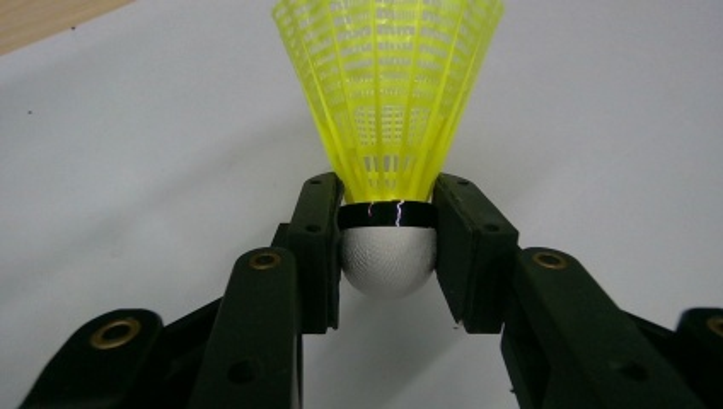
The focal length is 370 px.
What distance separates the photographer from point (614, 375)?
4.6 centimetres

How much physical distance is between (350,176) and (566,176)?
114mm

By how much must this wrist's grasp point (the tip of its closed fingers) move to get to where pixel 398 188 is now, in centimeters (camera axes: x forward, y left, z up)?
(-3.0, 0.1, 1.1)

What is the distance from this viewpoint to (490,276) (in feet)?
0.246

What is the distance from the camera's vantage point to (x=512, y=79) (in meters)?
0.180

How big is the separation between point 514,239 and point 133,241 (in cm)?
13.7

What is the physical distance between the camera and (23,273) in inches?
5.35

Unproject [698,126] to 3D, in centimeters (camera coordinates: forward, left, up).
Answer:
(16.7, -15.3, 3.5)

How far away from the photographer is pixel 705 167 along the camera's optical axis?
0.516 feet

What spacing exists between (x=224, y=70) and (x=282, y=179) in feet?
0.233

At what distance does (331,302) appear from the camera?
0.080 meters

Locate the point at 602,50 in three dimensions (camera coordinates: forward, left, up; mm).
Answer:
(190, -124, 80)

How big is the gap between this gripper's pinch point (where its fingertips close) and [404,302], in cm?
3.4

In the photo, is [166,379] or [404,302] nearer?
[166,379]

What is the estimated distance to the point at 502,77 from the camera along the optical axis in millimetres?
181

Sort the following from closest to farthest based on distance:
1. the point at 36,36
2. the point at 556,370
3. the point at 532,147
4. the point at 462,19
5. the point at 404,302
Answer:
the point at 556,370 → the point at 462,19 → the point at 404,302 → the point at 532,147 → the point at 36,36

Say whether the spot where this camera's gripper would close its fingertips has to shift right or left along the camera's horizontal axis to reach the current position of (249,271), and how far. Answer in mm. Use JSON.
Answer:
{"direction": "left", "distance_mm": 30}

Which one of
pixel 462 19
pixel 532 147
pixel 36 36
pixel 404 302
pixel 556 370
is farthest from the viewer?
pixel 36 36

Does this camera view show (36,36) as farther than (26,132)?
Yes

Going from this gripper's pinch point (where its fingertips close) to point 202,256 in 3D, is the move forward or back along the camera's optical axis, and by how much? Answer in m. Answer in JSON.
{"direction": "forward", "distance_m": 0.026}

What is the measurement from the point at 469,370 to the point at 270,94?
5.65 inches

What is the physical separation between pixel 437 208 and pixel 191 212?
0.103m

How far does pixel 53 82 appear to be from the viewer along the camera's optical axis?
0.584ft

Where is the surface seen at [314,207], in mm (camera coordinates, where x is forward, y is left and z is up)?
(86, 11, -1)

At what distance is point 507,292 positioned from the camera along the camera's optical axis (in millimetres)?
76

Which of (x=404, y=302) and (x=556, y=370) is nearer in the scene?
(x=556, y=370)

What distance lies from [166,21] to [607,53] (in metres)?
0.233
